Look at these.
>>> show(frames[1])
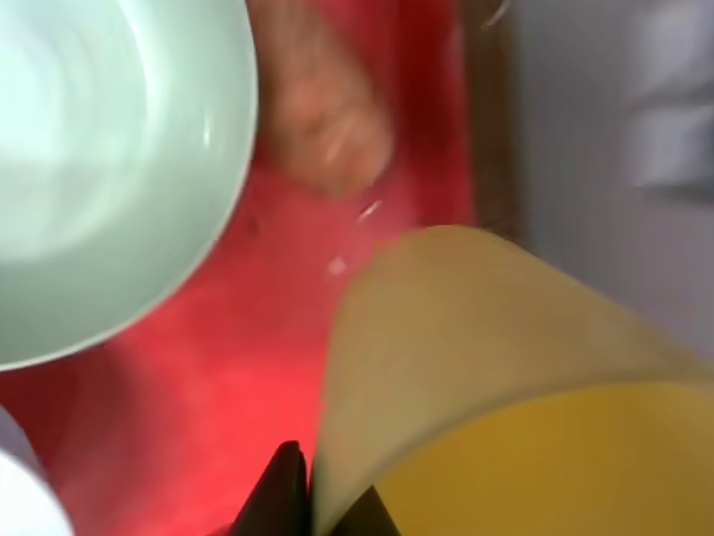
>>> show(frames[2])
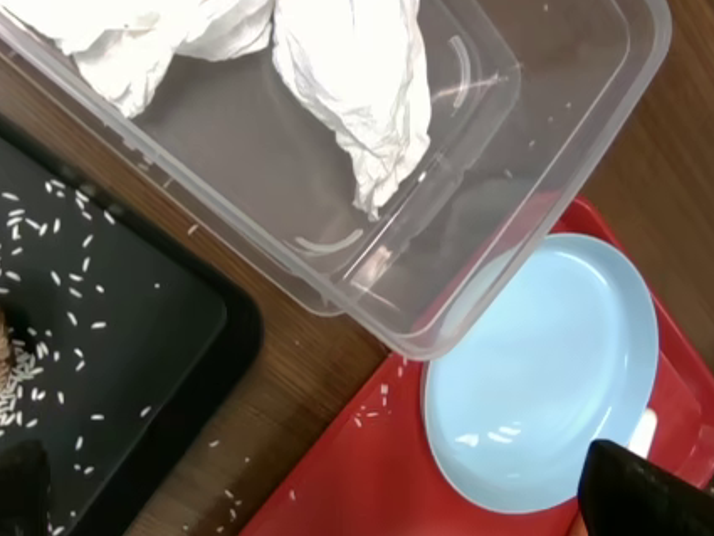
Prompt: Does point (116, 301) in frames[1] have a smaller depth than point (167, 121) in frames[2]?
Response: Yes

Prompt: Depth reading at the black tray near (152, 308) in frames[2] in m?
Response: 0.267

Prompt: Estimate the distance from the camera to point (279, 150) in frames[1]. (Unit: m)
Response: 0.149

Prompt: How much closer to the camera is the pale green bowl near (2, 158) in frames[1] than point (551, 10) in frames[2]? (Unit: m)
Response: 0.131

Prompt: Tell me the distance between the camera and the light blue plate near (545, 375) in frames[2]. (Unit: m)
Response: 0.374

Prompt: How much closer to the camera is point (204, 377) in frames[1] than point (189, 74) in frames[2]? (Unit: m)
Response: 0.065

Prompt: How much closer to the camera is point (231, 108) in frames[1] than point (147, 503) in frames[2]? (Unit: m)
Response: 0.148

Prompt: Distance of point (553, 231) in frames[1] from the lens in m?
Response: 0.232

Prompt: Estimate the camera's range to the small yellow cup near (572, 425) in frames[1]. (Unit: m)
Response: 0.121

